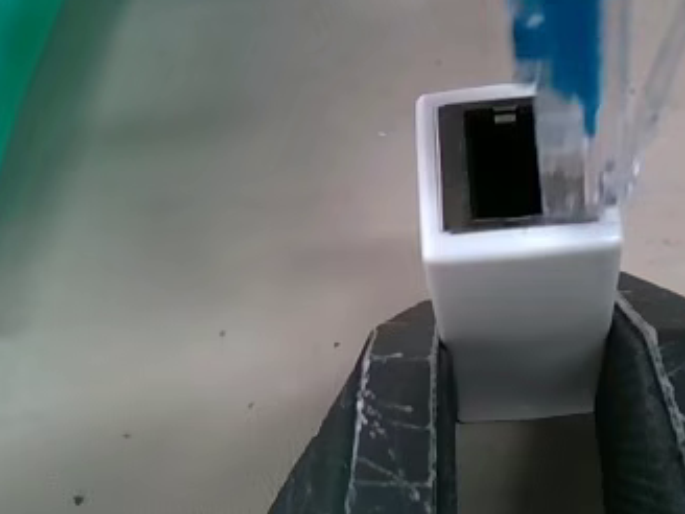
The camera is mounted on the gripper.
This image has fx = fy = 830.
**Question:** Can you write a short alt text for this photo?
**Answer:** Dark gripper fingers hold a white block with a rectangular socket as a clear and blue item sits at its opening.

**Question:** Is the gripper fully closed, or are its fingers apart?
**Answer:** The fingers are apart, closed around an object rather than fully shut.

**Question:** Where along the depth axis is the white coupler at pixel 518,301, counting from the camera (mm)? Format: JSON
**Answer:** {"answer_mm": 77}

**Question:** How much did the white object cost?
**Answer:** I can't tell its price from the photo.

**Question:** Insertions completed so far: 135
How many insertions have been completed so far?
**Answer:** 135 insertions

